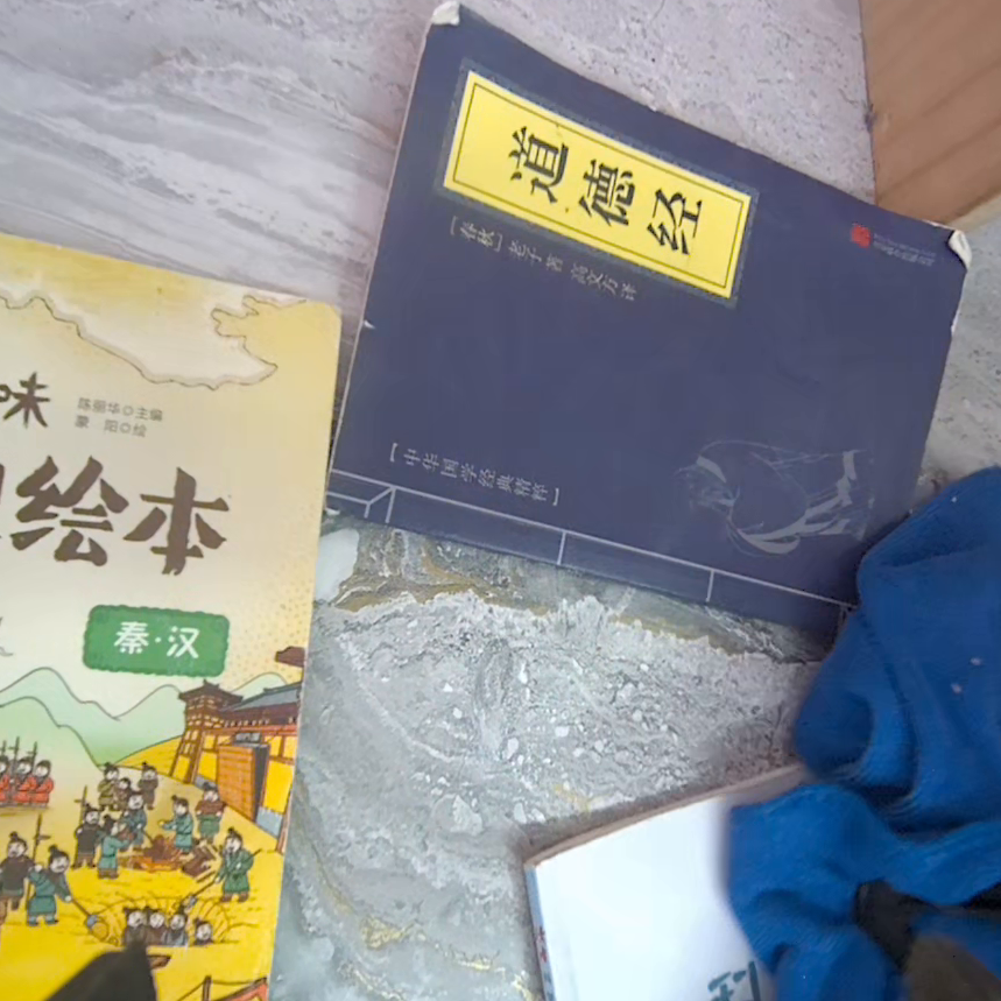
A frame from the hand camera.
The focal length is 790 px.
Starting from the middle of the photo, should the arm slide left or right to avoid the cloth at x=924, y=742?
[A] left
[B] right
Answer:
[A] left
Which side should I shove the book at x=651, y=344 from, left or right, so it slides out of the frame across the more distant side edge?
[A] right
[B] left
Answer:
[A] right
